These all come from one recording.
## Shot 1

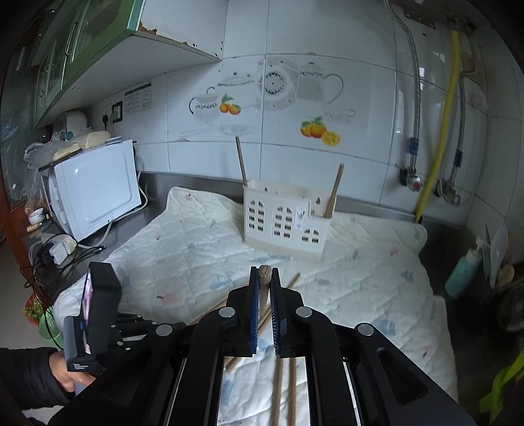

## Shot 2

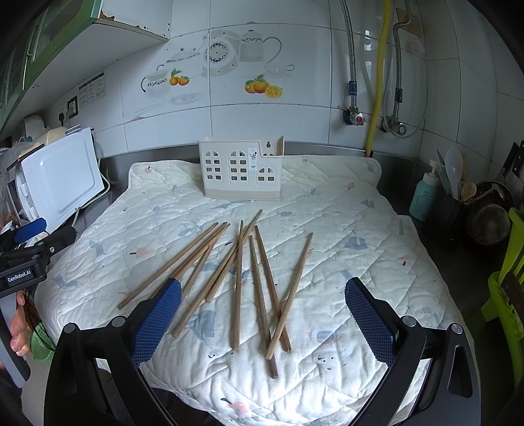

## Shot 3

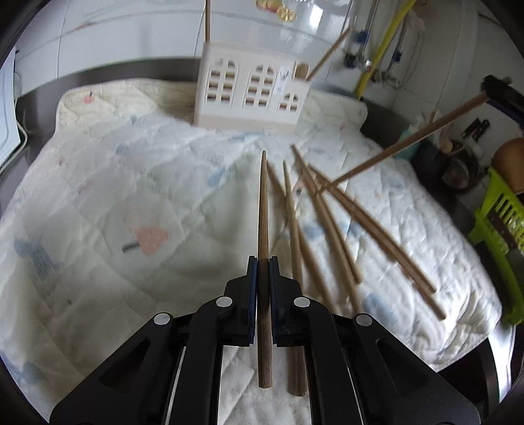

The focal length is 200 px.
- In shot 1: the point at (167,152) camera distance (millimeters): 601
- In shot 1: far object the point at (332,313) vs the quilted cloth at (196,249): quilted cloth at (196,249)
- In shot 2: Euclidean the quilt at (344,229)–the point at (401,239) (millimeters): 124
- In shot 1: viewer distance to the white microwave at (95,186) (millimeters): 443
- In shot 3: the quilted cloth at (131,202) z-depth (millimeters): 154
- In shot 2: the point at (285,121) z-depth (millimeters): 497
